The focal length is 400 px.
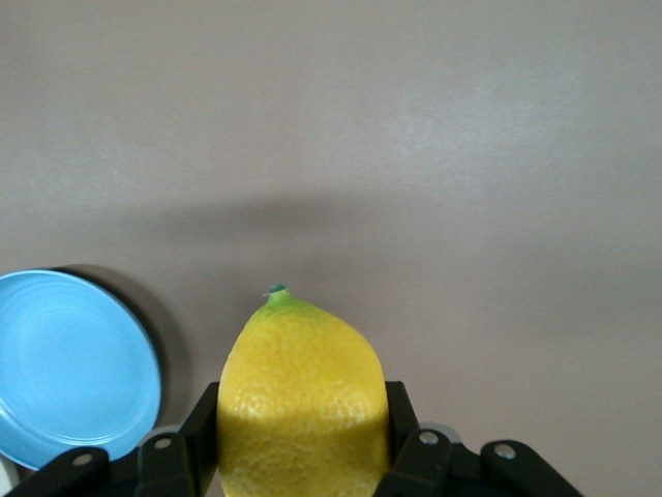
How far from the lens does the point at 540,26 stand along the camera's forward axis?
29.2 centimetres

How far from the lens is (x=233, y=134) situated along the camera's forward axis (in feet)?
1.075

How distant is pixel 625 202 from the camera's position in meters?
0.309

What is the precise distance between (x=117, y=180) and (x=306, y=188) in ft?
0.543

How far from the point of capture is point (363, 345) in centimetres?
13.8

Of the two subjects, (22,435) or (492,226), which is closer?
(492,226)

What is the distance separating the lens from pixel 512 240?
32.3 centimetres

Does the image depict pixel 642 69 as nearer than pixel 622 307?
Yes

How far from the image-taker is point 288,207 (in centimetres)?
33.5

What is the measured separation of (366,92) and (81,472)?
292mm

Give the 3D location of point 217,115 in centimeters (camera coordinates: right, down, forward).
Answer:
(-9.5, -11.0, 32.6)

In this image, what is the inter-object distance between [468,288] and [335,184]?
139 mm

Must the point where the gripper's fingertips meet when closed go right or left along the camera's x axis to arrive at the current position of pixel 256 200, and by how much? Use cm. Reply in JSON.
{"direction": "left", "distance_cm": 5.4}

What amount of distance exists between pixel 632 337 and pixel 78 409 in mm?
500

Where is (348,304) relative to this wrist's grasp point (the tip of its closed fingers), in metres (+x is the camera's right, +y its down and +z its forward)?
(0.023, -0.013, 0.182)

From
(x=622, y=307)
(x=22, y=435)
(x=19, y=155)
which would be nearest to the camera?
(x=622, y=307)

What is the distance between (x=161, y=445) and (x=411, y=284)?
25.5 cm

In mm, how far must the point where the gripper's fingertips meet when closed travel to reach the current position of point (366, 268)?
184

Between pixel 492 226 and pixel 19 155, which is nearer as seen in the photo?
pixel 492 226

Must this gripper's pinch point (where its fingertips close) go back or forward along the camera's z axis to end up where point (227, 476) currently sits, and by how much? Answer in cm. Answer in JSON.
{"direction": "back", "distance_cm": 4.4}

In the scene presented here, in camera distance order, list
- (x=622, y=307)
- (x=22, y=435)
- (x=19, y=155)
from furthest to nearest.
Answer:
(x=22, y=435) > (x=19, y=155) > (x=622, y=307)

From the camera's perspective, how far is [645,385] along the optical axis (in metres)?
0.334

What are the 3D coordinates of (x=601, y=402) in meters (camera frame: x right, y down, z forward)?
(0.230, 0.130, 0.340)

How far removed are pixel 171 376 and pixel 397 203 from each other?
262 millimetres

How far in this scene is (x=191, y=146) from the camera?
0.333 meters

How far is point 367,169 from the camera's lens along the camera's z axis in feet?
1.059

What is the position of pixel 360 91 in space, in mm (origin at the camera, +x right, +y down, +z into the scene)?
(21, -124, 312)
